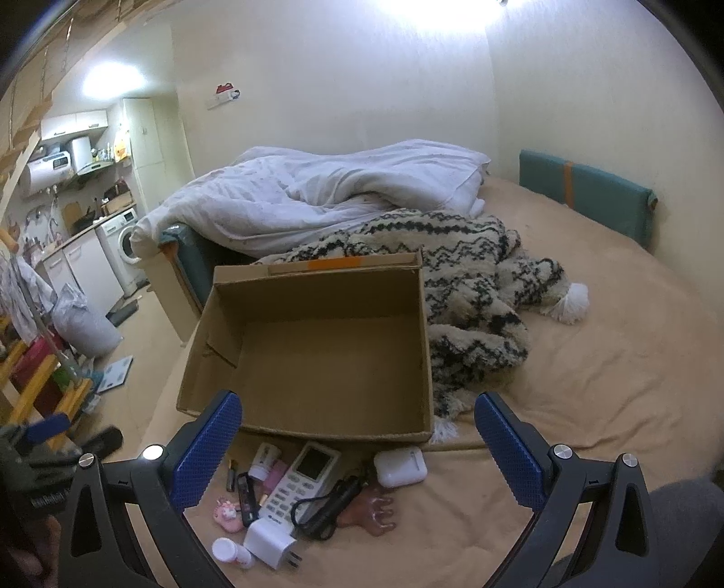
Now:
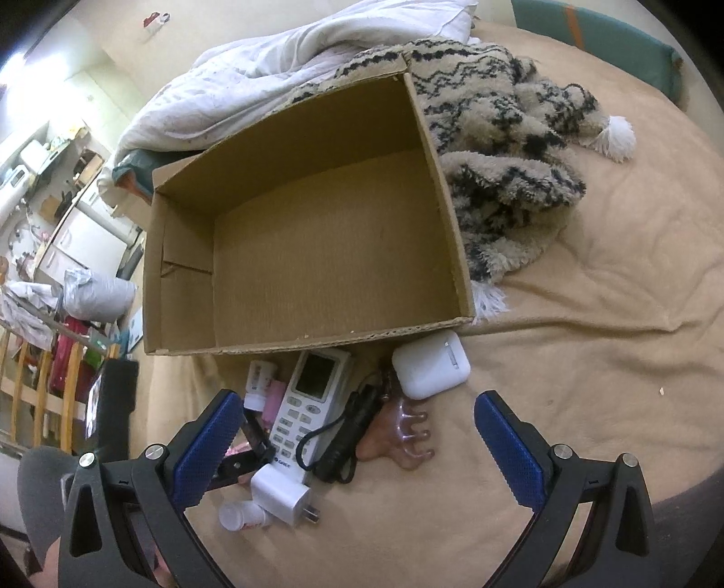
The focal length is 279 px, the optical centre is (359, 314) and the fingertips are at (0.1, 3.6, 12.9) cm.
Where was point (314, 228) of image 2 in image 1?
[328, 357]
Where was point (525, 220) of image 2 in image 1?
[480, 376]
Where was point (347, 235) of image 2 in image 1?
[351, 368]
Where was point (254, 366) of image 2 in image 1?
[264, 446]
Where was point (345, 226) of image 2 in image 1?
[351, 361]
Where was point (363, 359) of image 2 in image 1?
[351, 459]
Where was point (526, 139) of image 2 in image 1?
[491, 318]
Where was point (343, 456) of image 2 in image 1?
[326, 521]
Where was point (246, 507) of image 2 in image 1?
[239, 547]
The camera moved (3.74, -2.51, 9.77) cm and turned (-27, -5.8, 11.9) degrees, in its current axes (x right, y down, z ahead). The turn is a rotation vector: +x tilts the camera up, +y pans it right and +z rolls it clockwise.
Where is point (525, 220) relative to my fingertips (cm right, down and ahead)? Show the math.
Match in image 1: (480, 376)
Lens distortion: too large to triangulate
Estimated depth ~ 20.5 cm
Right of the camera ~ 14.6 cm
Down from the camera ~ -8.3 cm
Offset = (right, down, depth) - fingertips = (14.6, -8.3, 20.5) - (0.1, 3.6, 12.9) = (14.5, -11.9, 7.6) cm
Between the fingers? no
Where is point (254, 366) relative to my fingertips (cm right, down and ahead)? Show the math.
Match in image 1: (264, 446)
Lens distortion: significant, but it mostly cancels in the depth
With the camera's turn undone = (264, 446) rotated by (27, 5.8, -11.9) degrees = (316, 317)
Disparity in x = 316 - 254 = 62 px
Pixels from centre = 316 - 359 = -43 px
Depth = (focal length * move right - pixels from centre * move ahead) / disparity = (279 * 3.74 - (-43) * 9.77) / 62 = (1043.46 - (-420.11)) / 62 = 1463.57 / 62 = 23.6 cm
Right of the camera ~ -9.5 cm
Down from the camera ~ 4.7 cm
Offset = (right, down, depth) - fingertips = (-9.5, 4.7, 23.6) - (0.1, 3.6, 12.9) = (-9.6, 1.1, 10.7) cm
Between the fingers? no
